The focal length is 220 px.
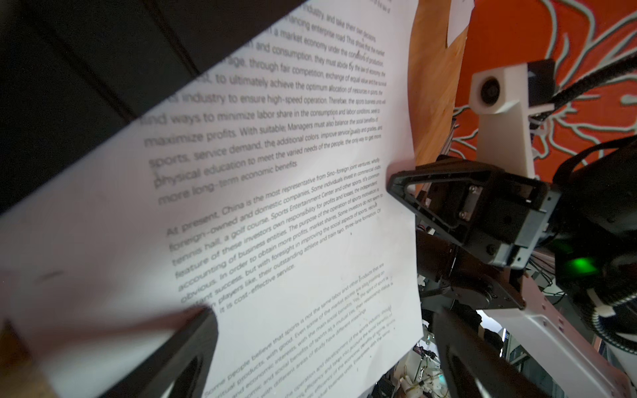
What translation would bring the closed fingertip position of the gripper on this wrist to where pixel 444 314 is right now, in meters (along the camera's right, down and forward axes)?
(0.048, -0.006, -0.007)

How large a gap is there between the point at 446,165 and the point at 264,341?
7.50 inches

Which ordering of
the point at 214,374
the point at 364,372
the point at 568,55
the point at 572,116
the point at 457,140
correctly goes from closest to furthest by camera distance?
the point at 214,374 → the point at 364,372 → the point at 568,55 → the point at 572,116 → the point at 457,140

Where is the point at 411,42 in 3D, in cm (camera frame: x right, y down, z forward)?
(7.0, -11.1, 17.8)

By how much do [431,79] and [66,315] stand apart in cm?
31.1

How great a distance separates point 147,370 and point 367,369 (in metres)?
0.199

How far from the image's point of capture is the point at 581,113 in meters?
0.385

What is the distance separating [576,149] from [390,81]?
0.499 metres

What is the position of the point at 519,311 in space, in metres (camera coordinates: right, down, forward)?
(0.234, 0.134, 0.266)

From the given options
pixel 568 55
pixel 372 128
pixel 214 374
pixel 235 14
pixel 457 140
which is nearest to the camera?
pixel 235 14

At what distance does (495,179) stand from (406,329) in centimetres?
17.2

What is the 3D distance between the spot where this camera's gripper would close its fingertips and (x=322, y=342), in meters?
0.084

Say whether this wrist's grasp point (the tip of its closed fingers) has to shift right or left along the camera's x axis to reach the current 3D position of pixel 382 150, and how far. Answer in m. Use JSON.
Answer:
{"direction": "right", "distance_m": 0.046}

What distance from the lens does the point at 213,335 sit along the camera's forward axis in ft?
0.305

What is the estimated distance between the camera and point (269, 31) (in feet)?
0.260

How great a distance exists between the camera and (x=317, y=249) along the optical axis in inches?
5.51

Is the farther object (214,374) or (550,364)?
(550,364)

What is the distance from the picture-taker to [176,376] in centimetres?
7.2

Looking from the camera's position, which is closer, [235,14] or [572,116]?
[235,14]

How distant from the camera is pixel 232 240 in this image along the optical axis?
90 millimetres

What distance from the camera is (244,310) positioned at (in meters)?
0.104

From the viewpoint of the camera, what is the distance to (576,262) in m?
0.213

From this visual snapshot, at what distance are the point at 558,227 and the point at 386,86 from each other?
203mm

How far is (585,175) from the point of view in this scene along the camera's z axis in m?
0.194

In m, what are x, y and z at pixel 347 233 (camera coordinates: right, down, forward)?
(0.017, 0.028, 0.160)

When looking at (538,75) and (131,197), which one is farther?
(538,75)

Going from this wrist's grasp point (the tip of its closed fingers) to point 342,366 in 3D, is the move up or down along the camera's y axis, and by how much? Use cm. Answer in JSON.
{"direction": "down", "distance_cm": 8.2}
